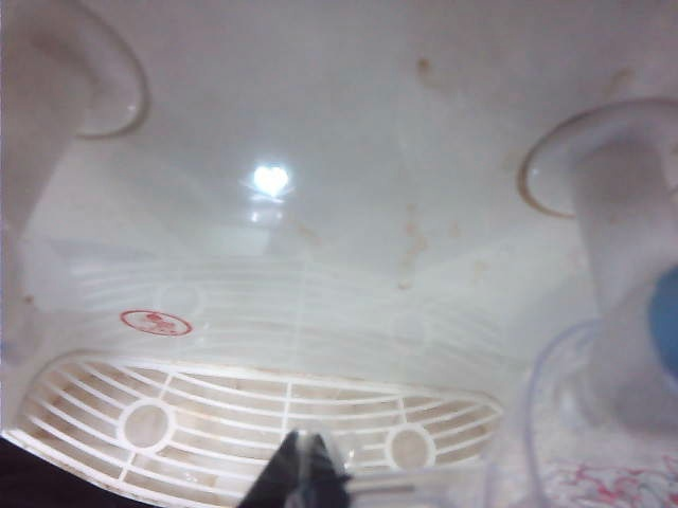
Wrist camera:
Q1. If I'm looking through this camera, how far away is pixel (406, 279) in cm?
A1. 13.9 cm.

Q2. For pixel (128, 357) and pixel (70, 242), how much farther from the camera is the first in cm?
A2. 9.0 cm.

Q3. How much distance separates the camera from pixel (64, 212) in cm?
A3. 12.0 cm.

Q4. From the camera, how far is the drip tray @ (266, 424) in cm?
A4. 22.5 cm.

